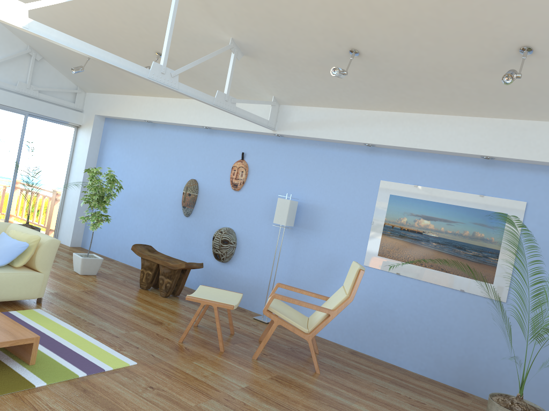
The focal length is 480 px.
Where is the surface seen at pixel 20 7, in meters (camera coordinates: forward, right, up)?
(3.14, -1.68, 1.31)

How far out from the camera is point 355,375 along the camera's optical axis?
4.32 m

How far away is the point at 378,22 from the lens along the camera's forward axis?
12.6 ft

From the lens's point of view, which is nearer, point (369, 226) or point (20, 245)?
point (20, 245)

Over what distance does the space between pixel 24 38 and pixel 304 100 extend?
173 inches

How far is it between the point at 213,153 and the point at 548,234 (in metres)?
4.10

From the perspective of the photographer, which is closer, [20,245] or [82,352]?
[82,352]

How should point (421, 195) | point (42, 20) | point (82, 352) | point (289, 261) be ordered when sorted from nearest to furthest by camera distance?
point (82, 352) → point (421, 195) → point (289, 261) → point (42, 20)

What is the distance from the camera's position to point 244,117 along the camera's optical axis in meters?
5.21

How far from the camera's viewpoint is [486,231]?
4.48 meters

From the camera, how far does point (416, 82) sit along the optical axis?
433cm

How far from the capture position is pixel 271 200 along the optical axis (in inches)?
232

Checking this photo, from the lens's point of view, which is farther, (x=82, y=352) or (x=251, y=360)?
(x=251, y=360)

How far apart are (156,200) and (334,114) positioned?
10.3ft

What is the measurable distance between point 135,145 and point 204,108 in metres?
1.63

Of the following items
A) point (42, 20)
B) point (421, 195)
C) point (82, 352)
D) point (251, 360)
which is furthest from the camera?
point (42, 20)

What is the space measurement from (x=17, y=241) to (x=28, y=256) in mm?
187

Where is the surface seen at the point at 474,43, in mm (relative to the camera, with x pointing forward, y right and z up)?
(3633, 1530, 1243)

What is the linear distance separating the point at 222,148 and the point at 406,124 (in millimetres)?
2582

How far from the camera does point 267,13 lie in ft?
14.0

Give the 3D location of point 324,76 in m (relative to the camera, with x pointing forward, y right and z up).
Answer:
(4.81, 0.50, 1.31)

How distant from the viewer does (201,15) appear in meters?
4.69

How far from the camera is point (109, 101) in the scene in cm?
755
